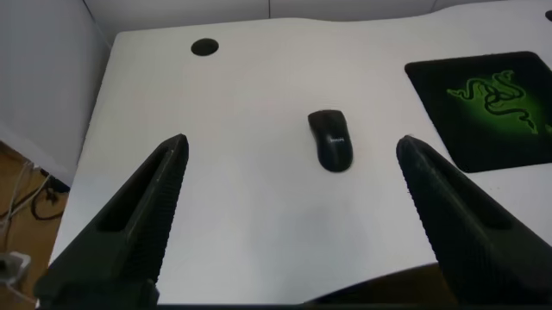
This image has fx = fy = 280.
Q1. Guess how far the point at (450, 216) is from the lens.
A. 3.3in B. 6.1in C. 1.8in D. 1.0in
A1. A

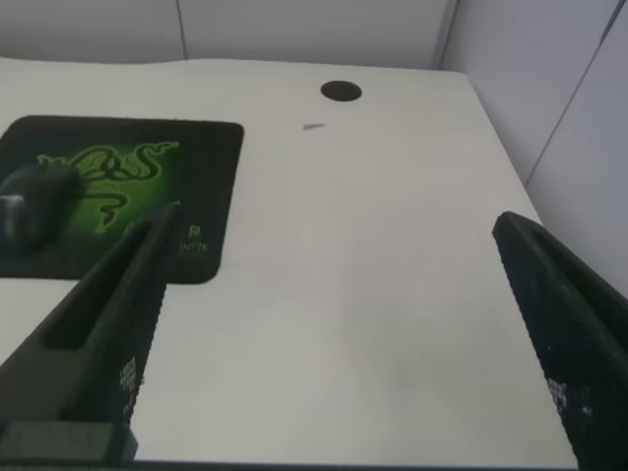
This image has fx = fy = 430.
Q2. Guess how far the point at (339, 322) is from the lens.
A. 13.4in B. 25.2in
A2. A

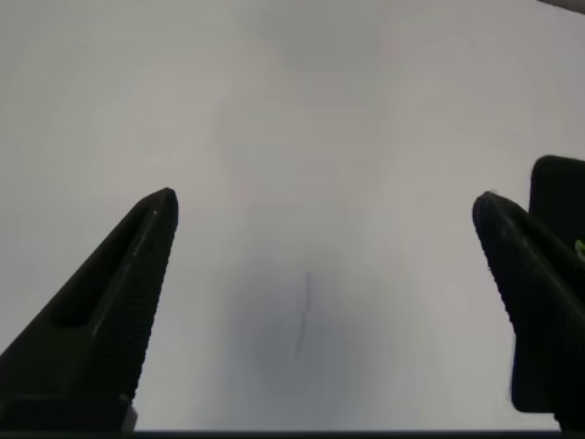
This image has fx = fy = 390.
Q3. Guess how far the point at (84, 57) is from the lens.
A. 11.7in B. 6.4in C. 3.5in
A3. A

